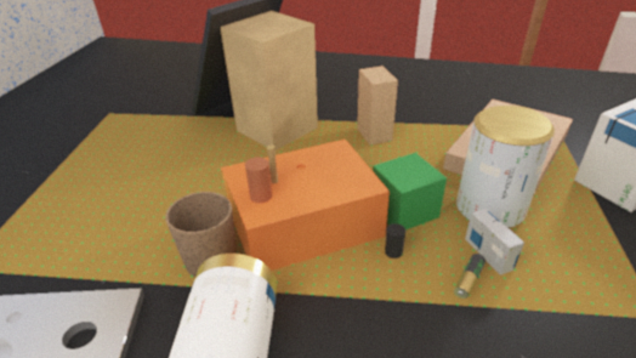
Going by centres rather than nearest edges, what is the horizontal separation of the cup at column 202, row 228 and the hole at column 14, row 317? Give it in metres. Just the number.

0.17

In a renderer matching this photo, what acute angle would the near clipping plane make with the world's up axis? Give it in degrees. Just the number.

36

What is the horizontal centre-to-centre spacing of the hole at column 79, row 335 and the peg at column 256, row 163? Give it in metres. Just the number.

0.19

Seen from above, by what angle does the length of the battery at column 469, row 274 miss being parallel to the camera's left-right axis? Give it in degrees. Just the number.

58

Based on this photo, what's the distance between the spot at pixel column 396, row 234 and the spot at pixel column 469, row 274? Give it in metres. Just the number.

0.08

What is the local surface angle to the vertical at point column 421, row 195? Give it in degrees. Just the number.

0

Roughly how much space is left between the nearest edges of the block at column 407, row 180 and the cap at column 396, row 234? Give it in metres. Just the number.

0.02

